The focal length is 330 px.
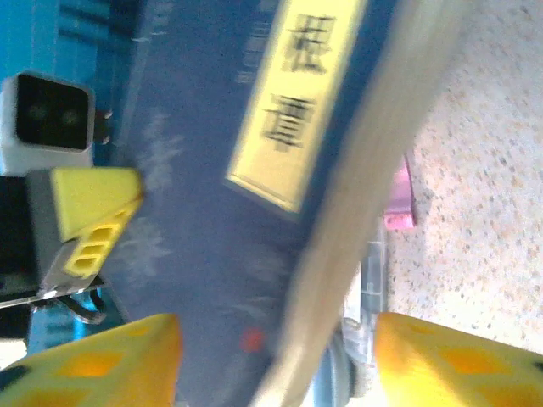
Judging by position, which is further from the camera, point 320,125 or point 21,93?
point 21,93

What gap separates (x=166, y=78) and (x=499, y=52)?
22.0 cm

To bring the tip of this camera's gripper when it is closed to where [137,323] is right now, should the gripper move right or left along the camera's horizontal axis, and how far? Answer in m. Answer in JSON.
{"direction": "left", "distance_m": 0.036}

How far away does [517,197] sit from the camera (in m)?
0.207

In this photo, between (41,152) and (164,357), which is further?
(41,152)

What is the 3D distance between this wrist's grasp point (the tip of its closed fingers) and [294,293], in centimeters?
1.2

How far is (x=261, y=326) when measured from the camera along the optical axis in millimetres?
98

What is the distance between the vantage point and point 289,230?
0.091 metres

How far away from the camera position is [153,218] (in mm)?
139

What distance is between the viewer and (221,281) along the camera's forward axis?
0.108 meters

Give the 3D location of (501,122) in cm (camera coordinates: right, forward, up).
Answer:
(15.1, 21.7, 5.6)

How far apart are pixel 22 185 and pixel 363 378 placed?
1.011 feet

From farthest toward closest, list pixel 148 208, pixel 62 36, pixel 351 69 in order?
pixel 62 36 → pixel 148 208 → pixel 351 69

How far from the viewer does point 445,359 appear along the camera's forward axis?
66 millimetres

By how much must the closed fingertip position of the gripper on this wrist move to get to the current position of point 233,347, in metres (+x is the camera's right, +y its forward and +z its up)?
(-0.014, 0.014, -0.011)

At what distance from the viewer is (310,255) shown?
0.285 feet

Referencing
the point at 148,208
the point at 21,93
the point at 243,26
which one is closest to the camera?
the point at 243,26

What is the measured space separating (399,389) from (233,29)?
11.1cm

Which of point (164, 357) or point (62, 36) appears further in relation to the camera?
point (62, 36)

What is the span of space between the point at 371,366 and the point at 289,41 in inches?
11.76

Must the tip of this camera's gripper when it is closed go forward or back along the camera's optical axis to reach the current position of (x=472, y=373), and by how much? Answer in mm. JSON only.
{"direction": "back", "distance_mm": 32}

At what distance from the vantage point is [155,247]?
137 mm

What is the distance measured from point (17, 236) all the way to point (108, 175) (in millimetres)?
62

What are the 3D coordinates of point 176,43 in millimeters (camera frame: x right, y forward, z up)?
(-37, 128, 63)

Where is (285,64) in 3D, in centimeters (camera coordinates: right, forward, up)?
(0.3, 9.0, 3.9)

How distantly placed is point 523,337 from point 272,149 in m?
0.209

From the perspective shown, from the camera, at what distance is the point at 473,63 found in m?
0.235
